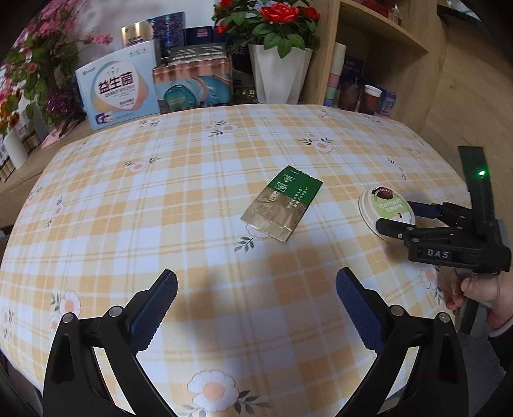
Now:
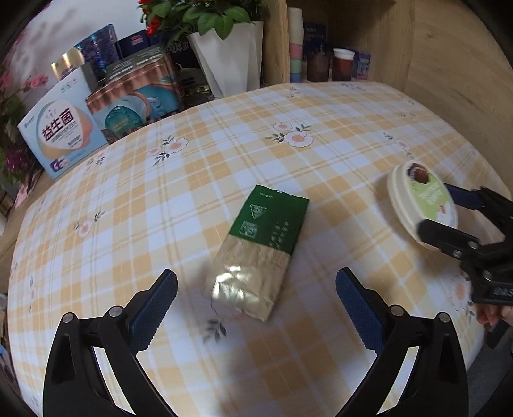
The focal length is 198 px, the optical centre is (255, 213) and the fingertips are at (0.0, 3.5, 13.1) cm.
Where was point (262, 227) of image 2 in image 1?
[290, 187]
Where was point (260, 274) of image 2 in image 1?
[285, 212]
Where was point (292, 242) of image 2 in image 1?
[308, 200]
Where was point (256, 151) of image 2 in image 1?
[290, 146]
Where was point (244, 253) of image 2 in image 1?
[276, 199]
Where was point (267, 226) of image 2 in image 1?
[294, 188]
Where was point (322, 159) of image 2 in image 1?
[336, 162]
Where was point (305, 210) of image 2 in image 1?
[319, 187]
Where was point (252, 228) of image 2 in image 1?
[283, 186]
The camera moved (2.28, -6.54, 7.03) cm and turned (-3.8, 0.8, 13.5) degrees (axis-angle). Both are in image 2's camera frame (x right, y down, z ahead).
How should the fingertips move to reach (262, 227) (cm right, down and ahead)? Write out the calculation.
Match in image 1: (290, 187)
Lens distortion: small
With the camera's turn undone = (290, 187) rotated by (3.8, -0.8, -13.5) degrees = (279, 166)
Shift in y = 166 - 227 = -61 px
Pixels from centre = 166 - 213 = -47 px
Depth = (focal length * move down - pixels from centre * move ahead) / shift = (198 * (-6.54) - (-47) * 7.03) / (-61) = (-1294.92 - (-330.41)) / (-61) = -964.51 / (-61) = 15.8 cm
Right of the camera = (x - centre x) * depth / focal length = (262 - 255) * 15.8 / 198 = 0.6 cm
Down from the camera = (y - centre y) * depth / focal length = (227 - 213) * 15.8 / 198 = 1.1 cm
Offset = (right, down, depth) - fingertips = (0.6, 1.1, 15.8) - (0.0, 3.5, 13.1) = (0.6, -2.4, 2.7) cm
Between the fingers? no
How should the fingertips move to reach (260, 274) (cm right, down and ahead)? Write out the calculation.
Match in image 1: (285, 212)
Lens distortion: small
With the camera's turn undone = (285, 212) rotated by (3.8, -0.8, -13.5) degrees = (280, 192)
Shift in y = 192 - 274 = -82 px
Pixels from centre = 192 - 213 = -21 px
Depth = (focal length * move down - pixels from centre * move ahead) / shift = (198 * (-6.54) - (-21) * 7.03) / (-82) = (-1294.92 - (-147.63)) / (-82) = -1147.29 / (-82) = 14.0 cm
Right of the camera ≈ 0.4 cm
Down from the camera ≈ 4.5 cm
Offset = (right, down, depth) - fingertips = (0.4, 4.5, 14.0) - (0.0, 3.5, 13.1) = (0.4, 1.0, 0.9) cm
Between the fingers? maybe
